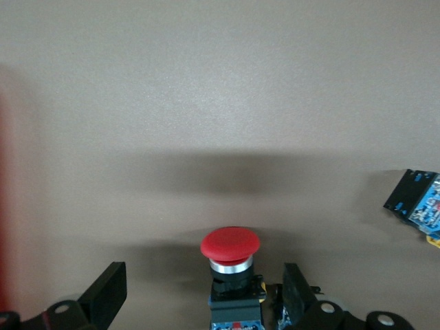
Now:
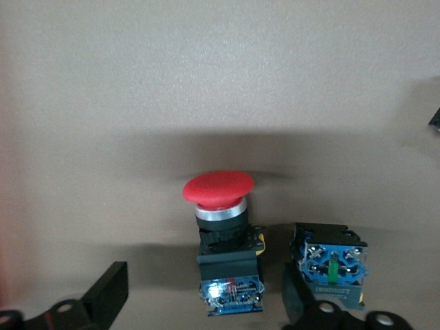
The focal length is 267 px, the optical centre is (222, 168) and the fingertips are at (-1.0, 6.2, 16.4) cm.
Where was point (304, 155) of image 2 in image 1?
[291, 221]
